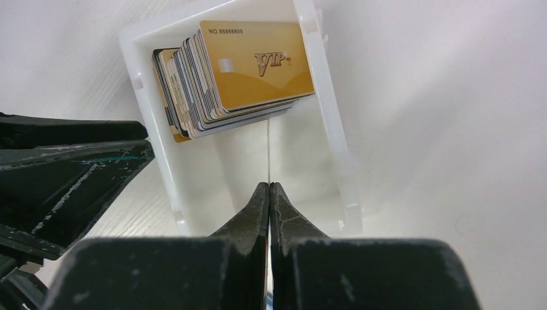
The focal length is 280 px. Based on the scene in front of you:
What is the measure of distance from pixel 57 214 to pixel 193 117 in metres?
0.097

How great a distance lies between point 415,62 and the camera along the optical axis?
0.214m

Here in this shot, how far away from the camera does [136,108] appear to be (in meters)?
0.261

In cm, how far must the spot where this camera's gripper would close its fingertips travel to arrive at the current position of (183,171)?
7.2

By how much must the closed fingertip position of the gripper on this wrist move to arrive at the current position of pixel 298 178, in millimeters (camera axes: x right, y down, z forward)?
(25, 3, 96)

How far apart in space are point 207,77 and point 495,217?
0.812ft

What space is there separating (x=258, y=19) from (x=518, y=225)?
25.5cm

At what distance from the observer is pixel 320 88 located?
0.155 meters

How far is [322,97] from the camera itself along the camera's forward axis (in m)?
0.156

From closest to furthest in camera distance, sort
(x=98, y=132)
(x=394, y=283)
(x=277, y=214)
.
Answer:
(x=394, y=283)
(x=277, y=214)
(x=98, y=132)

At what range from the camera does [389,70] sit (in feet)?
0.715

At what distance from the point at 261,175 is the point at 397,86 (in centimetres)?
13.4

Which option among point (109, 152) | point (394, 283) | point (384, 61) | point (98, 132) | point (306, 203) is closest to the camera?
point (394, 283)

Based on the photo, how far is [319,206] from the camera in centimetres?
24.6

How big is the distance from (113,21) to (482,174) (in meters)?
0.341

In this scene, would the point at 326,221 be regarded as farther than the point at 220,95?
Yes

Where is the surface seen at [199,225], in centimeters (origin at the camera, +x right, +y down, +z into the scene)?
(-5.1, 4.9, 19.6)

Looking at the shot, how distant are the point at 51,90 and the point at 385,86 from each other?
0.313 m

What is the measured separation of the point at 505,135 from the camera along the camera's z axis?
0.212 m

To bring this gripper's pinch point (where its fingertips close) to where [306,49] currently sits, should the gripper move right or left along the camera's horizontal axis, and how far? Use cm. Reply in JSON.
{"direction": "right", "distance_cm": 2.1}

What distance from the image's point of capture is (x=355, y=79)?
22.4cm

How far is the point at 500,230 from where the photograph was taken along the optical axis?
0.224 metres

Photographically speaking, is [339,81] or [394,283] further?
[339,81]

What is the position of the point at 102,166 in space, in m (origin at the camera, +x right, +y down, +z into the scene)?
(-0.103, 0.007, 0.167)

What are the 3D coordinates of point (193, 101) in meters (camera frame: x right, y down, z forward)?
(-0.050, -0.035, 0.179)

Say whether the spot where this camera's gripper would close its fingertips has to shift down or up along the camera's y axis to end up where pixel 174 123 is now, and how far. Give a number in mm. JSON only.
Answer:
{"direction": "up", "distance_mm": 39}

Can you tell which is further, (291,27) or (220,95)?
(291,27)
